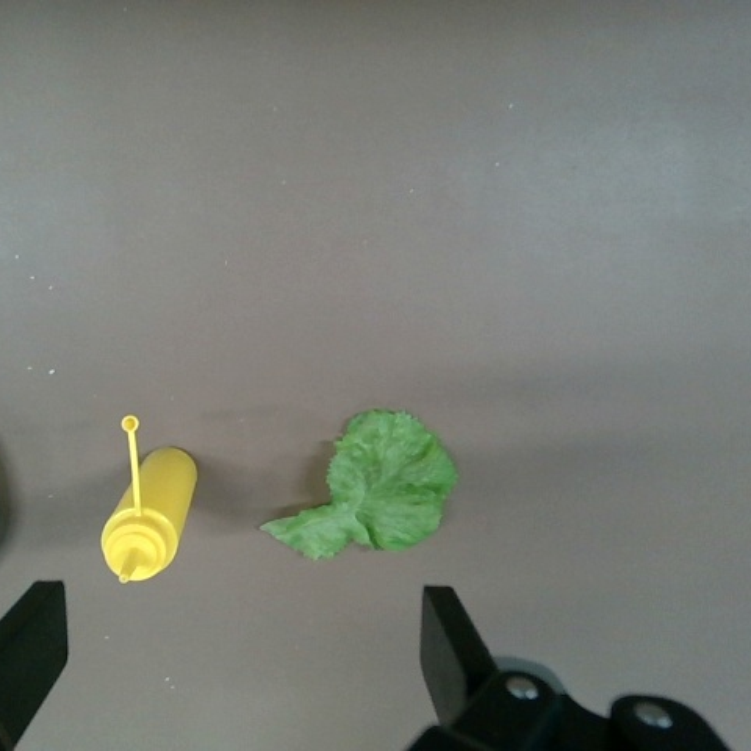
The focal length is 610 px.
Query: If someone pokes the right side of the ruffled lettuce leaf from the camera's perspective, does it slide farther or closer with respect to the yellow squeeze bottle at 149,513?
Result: closer
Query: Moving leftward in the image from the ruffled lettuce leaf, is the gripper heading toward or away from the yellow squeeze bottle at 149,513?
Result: toward
